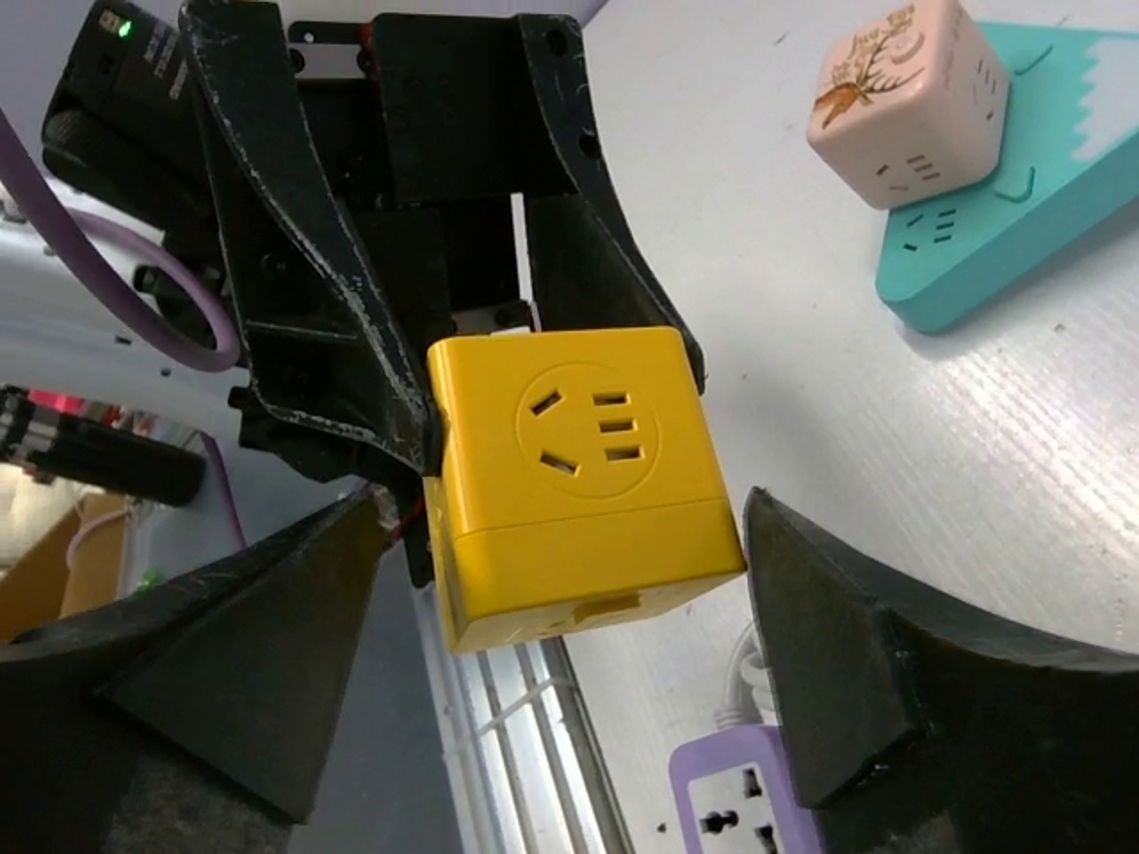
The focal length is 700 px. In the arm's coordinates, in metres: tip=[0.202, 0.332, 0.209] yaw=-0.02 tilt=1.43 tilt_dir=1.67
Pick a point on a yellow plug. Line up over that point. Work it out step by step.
Yellow plug: pixel (579, 511)
Going straight down, the gripper lands at: (558, 510)
Error right in the image ≈ 0.011 m
Error up in the image ≈ -0.005 m
Image right, in the arm's axes = (cos(yaw), sin(yaw)) = (cos(-0.02), sin(-0.02)) = (1.000, -0.020)
Image up, in the arm's axes = (-sin(yaw), cos(yaw)) = (0.020, 1.000)
Move = error right × image right + error up × image up = 0.011 × (1.000, -0.020) + (-0.005) × (0.020, 1.000) = (0.011, -0.005) m
New position = tip + move = (0.202, 0.332) + (0.011, -0.005) = (0.213, 0.327) m
Length of the move = √(0.011² + (-0.005)²) = 0.012 m
Lined up before the move (within 0.02 m)? 0.012 < 0.02, so yes
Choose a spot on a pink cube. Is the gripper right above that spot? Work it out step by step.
Pink cube: pixel (908, 116)
Going straight down, the gripper lands at: (558, 510)
Error right in the image ≈ 0.078 m
Error up in the image ≈ 0.176 m
Image right, in the arm's axes = (cos(yaw), sin(yaw)) = (cos(-0.02), sin(-0.02)) = (1.000, -0.020)
Image up, in the arm's axes = (-sin(yaw), cos(yaw)) = (0.020, 1.000)
Move = error right × image right + error up × image up = 0.078 × (1.000, -0.020) + 0.176 × (0.020, 1.000) = (0.082, 0.174) m
New position = tip + move = (0.202, 0.332) + (0.082, 0.174) = (0.284, 0.506) m
Length of the move = √(0.082² + 0.174²) = 0.192 m
Lined up (within 0.02 m)? 0.192 ≥ 0.02, so no
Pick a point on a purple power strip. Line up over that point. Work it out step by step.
Purple power strip: pixel (721, 751)
Going straight down, the gripper lands at: (558, 510)
Error right in the image ≈ -0.062 m (as if seen from straight overhead; perspective puts the point's pixel right of the landing spot)
Error up in the image ≈ -0.034 m
Image right, in the arm's axes = (cos(yaw), sin(yaw)) = (cos(-0.02), sin(-0.02)) = (1.000, -0.020)
Image up, in the arm's axes = (-sin(yaw), cos(yaw)) = (0.020, 1.000)
Move = error right × image right + error up × image up = -0.062 × (1.000, -0.020) + (-0.034) × (0.020, 1.000) = (-0.063, -0.033) m
New position = tip + move = (0.202, 0.332) + (-0.063, -0.033) = (0.139, 0.299) m
Length of the move = √((-0.063)² + (-0.033)²) = 0.071 m
Lined up before the move (within 0.02 m)? 0.071 ≥ 0.02, so no
